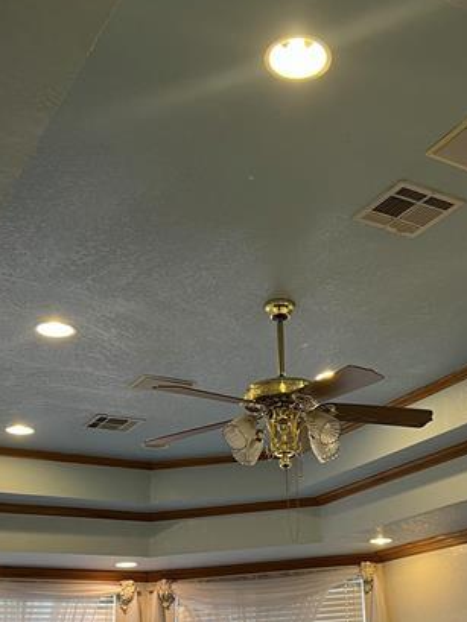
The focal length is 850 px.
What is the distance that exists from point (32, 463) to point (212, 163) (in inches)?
122

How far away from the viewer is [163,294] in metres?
3.25

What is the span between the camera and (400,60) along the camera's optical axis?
6.90 feet

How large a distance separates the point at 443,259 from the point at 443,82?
0.96 metres

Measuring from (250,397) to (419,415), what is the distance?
0.62m

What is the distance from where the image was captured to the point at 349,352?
3778mm

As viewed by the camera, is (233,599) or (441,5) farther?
(233,599)

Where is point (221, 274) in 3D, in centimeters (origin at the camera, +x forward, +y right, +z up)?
(310, -4, 13)

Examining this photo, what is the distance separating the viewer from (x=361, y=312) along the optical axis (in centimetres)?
342

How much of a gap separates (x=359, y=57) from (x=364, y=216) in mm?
736

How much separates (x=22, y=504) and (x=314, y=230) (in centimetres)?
319

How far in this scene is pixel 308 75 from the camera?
215 cm

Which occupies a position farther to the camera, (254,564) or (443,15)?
(254,564)

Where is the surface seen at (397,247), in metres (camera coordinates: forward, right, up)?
(2.94, 0.57, 0.22)

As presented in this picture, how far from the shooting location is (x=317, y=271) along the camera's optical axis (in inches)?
122

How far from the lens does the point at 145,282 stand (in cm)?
315

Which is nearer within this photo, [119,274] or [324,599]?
[119,274]

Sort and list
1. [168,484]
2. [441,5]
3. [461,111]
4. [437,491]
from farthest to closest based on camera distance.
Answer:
[168,484] → [437,491] → [461,111] → [441,5]

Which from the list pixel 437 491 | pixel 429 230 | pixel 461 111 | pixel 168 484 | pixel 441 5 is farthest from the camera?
pixel 168 484

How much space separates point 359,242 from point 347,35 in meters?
0.99

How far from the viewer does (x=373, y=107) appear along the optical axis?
2266 mm

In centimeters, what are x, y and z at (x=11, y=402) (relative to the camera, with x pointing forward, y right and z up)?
(429, -109, -45)

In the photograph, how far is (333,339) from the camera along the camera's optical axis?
3.66 metres
